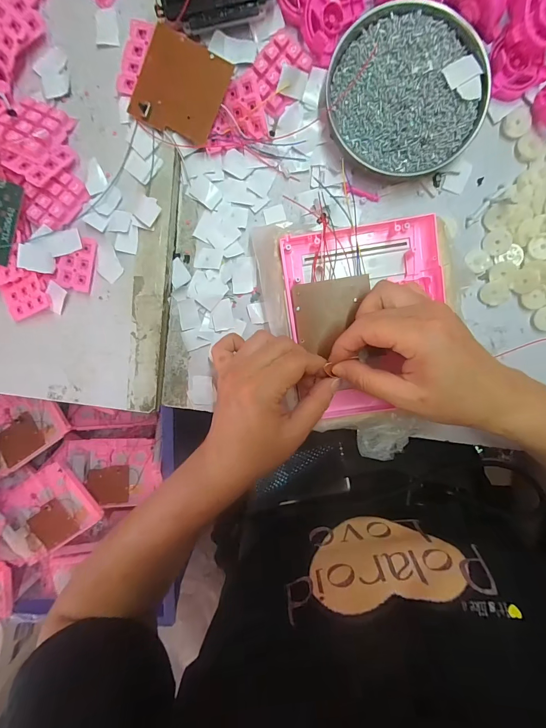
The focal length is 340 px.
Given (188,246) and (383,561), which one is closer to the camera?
(383,561)

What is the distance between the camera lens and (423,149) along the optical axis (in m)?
0.302

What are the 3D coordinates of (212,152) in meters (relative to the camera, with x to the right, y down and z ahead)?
(-0.057, -0.198, 0.314)

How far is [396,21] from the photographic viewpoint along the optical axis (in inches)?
11.29

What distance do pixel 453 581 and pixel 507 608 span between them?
0.105 ft

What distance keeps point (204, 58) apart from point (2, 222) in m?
0.228

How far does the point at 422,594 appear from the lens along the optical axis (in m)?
0.207

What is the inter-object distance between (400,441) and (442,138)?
0.273m

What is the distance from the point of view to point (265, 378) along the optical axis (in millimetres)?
236

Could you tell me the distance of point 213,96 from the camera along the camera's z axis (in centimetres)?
29.7

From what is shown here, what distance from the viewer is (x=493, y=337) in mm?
333

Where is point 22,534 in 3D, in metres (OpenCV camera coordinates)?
(-0.443, 0.302, 0.594)

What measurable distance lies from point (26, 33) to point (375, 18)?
0.302 metres

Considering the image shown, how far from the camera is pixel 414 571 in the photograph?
221 mm

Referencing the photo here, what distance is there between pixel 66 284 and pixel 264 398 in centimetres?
23.2

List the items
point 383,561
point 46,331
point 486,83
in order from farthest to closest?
1. point 46,331
2. point 486,83
3. point 383,561

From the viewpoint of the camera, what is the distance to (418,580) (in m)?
0.215

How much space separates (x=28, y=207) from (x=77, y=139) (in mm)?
78

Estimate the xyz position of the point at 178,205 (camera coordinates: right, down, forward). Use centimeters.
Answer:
(-9.2, -15.4, 32.6)

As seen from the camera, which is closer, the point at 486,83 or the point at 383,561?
the point at 383,561

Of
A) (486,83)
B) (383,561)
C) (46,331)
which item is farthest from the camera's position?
(46,331)

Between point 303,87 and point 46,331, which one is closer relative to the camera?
point 303,87

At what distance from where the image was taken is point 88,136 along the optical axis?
0.313 metres
